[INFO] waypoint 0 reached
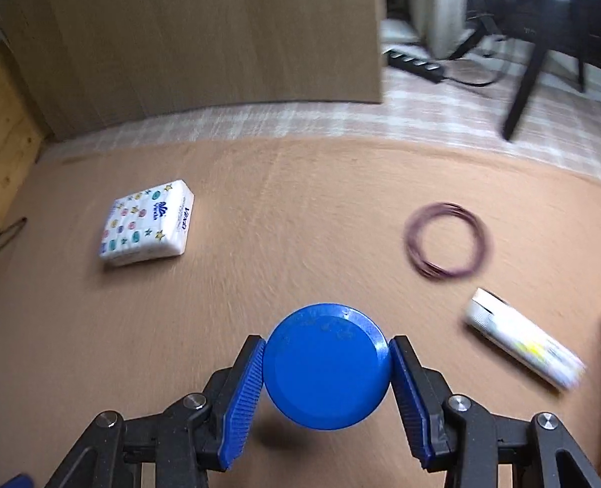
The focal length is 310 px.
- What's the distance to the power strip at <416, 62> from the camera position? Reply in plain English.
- The power strip at <416, 62> sits 26 centimeters from the camera.
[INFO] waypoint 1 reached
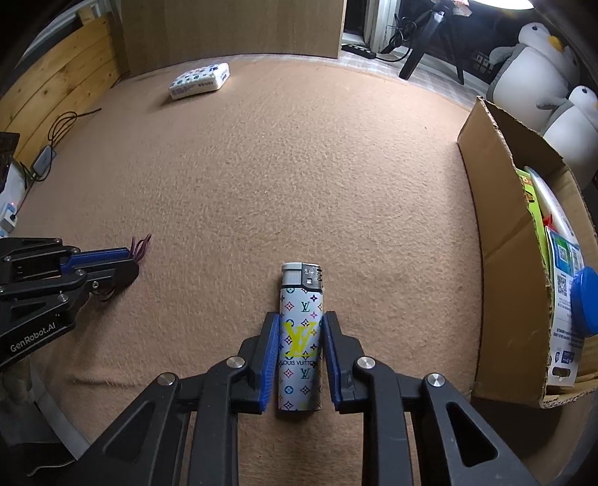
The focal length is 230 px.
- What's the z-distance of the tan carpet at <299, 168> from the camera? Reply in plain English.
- The tan carpet at <299, 168> has a depth from the camera of 17 centimeters.
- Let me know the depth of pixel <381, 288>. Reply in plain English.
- The distance from the camera to pixel <381, 288> is 13 centimeters.
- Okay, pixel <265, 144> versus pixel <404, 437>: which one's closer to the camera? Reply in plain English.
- Out of pixel <265, 144> and pixel <404, 437>, closest to the camera is pixel <404, 437>.
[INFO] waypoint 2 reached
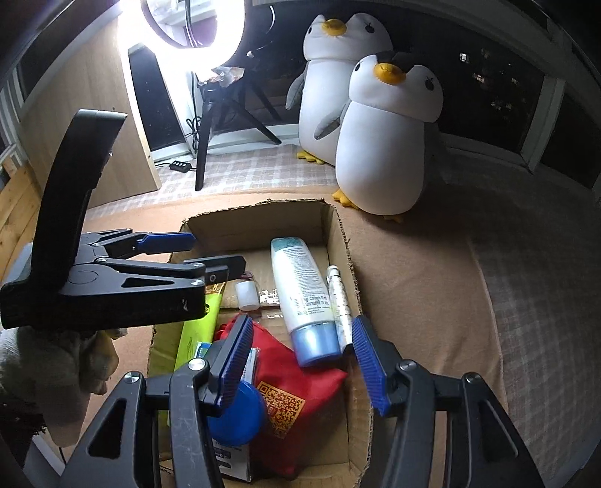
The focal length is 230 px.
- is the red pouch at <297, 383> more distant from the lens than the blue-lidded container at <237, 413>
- Yes
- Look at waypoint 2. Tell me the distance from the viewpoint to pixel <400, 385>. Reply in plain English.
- The depth at pixel <400, 385> is 7 centimeters.
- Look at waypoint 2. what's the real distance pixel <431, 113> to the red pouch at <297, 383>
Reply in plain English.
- The straight-line distance between pixel <431, 113> and the red pouch at <297, 383> is 27 centimeters.
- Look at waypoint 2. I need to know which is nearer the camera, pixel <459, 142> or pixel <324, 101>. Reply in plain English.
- Of pixel <459, 142> and pixel <324, 101>, the shallower in depth is pixel <324, 101>.
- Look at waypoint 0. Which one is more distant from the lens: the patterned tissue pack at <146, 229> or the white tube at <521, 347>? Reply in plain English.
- Comparing how far the patterned tissue pack at <146, 229> and the white tube at <521, 347> are from the camera, the farther is the patterned tissue pack.
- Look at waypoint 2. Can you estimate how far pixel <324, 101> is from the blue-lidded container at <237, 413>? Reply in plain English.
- As the crow flies, the blue-lidded container at <237, 413> to pixel <324, 101> is 36 centimeters.
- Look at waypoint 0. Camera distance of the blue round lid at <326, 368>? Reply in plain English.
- The blue round lid at <326, 368> appears at a camera distance of 10 centimeters.
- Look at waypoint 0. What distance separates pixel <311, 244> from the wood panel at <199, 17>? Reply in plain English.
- The vector from pixel <311, 244> to the wood panel at <199, 17> has a length of 23 centimeters.
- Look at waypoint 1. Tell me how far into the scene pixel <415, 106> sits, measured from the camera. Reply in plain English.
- From where the picture was taken, pixel <415, 106> is about 21 centimeters away.
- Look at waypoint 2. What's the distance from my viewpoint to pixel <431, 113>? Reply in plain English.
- Pixel <431, 113> has a depth from the camera of 17 centimeters.
